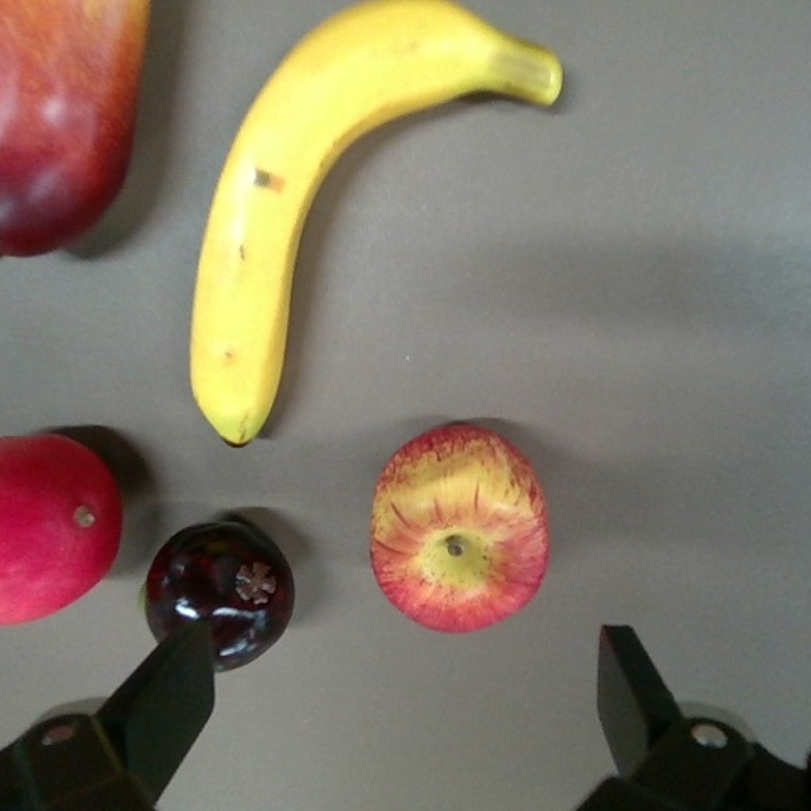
What distance separates the pinkish-red round fruit at (x=7, y=527) from the camera in cm? A rough figure will do. approximately 24 centimeters
To grab the pinkish-red round fruit at (x=7, y=527), do I steer left or right? left
You're trying to reach the small dark round fruit at (x=220, y=588). Move left or right? left
Does aligning the hand with the apple at (x=462, y=527) involve moving right? (yes/no) yes
Along the line the hand is pointing, how far ahead of the fingertips does the apple at (x=462, y=527) lie in cm? A rough figure will do. approximately 6 centimeters
Along the gripper's pointing direction, how far is the fingertip plane from the small dark round fruit at (x=220, y=588) in cm? A rough figure will do. approximately 9 centimeters
